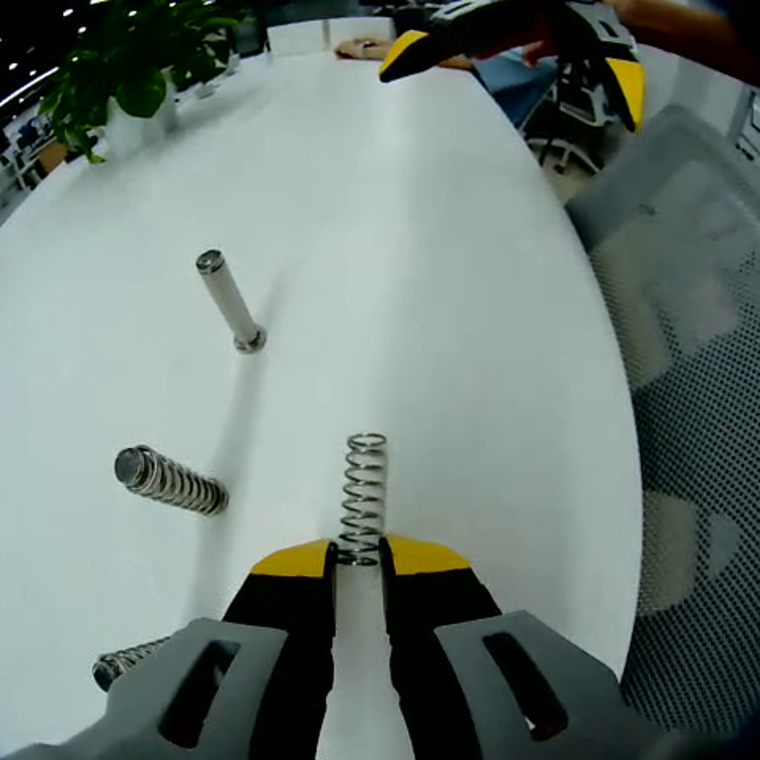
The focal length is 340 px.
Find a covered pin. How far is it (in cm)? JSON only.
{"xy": [171, 482], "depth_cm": 9.8}
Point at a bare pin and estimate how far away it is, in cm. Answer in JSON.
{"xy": [228, 301], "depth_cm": 13.7}
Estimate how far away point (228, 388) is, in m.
0.16
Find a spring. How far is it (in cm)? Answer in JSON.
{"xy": [363, 490], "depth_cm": 13.4}
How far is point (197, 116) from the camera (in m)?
0.42
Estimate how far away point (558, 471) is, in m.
0.13
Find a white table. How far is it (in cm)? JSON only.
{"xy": [467, 284], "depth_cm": 18.0}
